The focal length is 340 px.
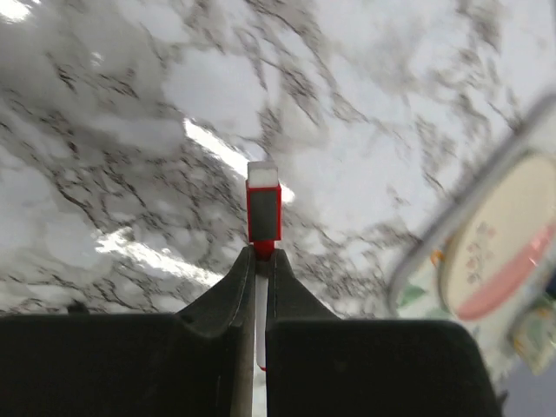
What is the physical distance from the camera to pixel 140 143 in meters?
0.16

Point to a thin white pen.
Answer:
(261,322)

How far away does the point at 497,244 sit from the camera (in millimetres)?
381

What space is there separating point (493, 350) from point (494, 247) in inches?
10.80

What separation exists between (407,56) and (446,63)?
44mm

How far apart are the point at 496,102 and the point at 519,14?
6.9 cm

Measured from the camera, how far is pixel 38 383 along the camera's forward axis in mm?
31

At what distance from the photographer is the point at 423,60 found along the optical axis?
9.36 inches

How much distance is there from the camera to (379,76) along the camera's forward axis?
223 millimetres

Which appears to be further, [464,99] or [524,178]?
[524,178]

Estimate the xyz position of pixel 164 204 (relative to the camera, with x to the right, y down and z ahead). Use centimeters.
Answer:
(-6.2, -0.4, 18.1)

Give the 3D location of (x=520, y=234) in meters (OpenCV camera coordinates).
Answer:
(0.287, 0.027, 0.402)

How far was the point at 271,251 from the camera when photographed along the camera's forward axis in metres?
0.14

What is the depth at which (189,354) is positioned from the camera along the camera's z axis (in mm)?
43

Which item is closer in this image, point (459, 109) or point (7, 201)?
point (7, 201)

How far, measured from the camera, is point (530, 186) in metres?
0.37

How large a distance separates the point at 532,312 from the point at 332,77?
56.6 cm

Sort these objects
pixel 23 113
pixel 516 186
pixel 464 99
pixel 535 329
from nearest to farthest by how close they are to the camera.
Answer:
pixel 23 113 → pixel 464 99 → pixel 516 186 → pixel 535 329
